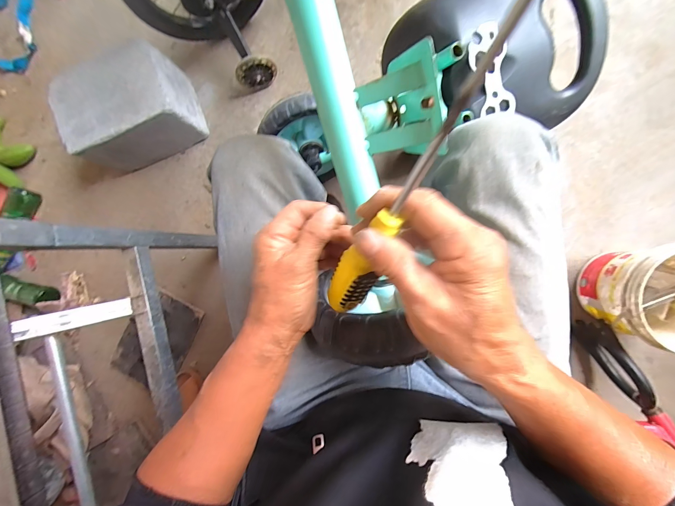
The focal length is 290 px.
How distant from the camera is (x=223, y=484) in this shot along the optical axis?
0.256 m

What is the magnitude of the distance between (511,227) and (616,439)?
0.183 metres

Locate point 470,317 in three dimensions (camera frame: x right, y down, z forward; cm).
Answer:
(7.1, 3.5, 15.7)

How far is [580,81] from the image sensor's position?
399mm

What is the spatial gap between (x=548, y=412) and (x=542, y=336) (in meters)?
0.142

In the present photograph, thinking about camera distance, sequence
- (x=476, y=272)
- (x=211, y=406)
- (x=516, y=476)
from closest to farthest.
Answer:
(x=476, y=272)
(x=516, y=476)
(x=211, y=406)

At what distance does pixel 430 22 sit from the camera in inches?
14.95

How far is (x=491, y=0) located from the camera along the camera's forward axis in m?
0.360

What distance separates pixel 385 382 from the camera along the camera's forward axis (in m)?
0.334

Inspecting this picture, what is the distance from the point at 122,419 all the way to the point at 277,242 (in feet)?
3.233

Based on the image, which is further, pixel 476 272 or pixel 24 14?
pixel 24 14

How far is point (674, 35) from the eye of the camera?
70.5 centimetres

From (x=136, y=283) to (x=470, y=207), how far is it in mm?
526

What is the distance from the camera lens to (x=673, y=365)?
73.6 centimetres

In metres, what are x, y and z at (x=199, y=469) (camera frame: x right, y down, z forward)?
(-0.115, 0.181, 0.245)

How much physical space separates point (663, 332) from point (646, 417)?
187 mm

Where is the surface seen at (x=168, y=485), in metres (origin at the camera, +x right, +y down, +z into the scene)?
(-0.138, 0.191, 0.240)

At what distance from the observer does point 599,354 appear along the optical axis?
69.7 centimetres

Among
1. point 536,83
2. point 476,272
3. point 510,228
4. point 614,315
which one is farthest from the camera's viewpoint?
point 614,315

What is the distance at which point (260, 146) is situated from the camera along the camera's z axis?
0.349m

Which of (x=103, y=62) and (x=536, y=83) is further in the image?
(x=103, y=62)

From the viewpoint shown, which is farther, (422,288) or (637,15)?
(637,15)

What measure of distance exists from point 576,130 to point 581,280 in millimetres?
369
